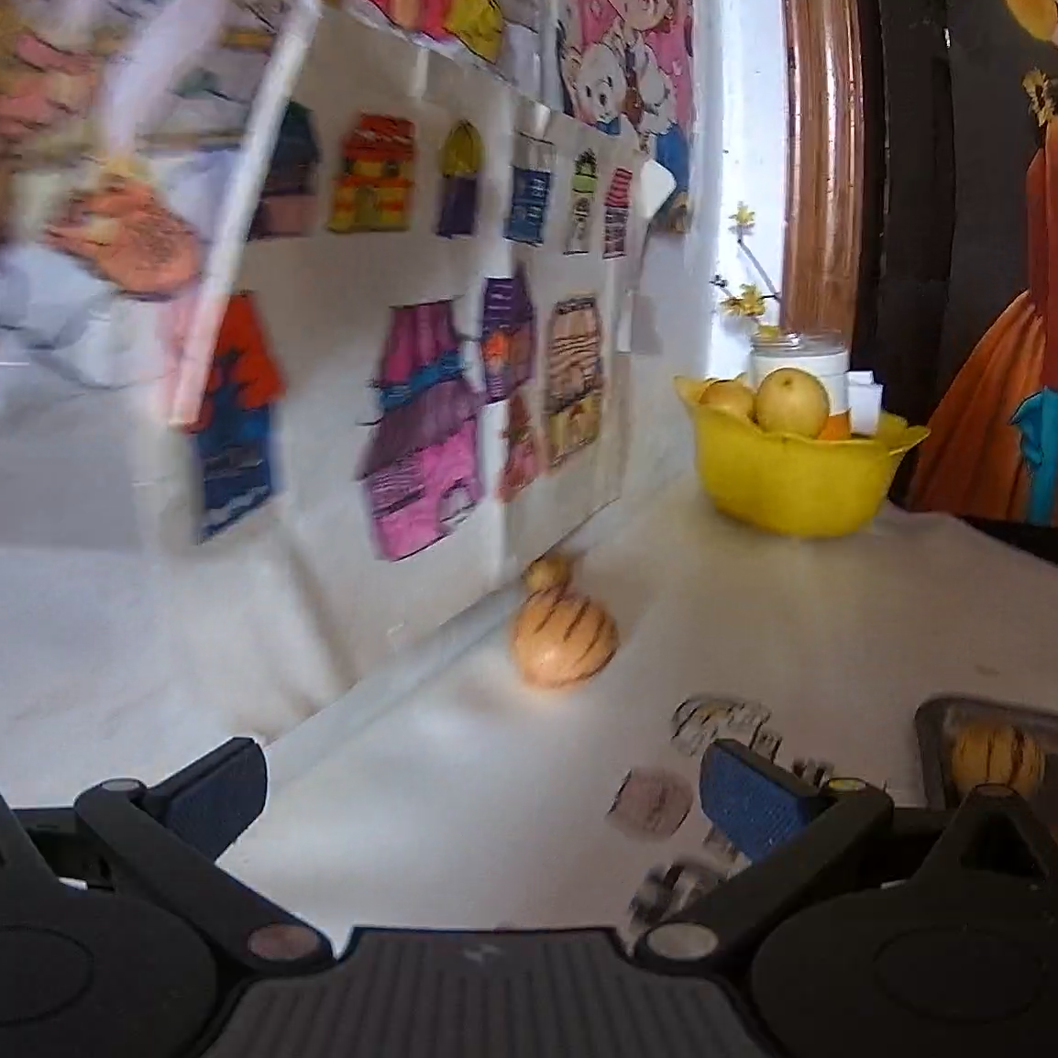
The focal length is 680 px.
<question>Edge to edge, how wide is the striped fruit at pixel 566,637?</question>
<answer>In reality, the striped fruit at pixel 566,637 is 2.0 inches wide.</answer>
<question>What is the true 3D distance from the yellow bowl at pixel 779,484 to the striped fruit at pixel 566,637?</question>
<answer>The estimated distance from the striped fruit at pixel 566,637 to the yellow bowl at pixel 779,484 is 9.9 inches.</answer>
<question>Which one is less deep in the scene, the yellow bowl at pixel 779,484 or the striped fruit at pixel 566,637?</question>
<answer>Out of the yellow bowl at pixel 779,484 and the striped fruit at pixel 566,637, closest to the camera is the striped fruit.</answer>
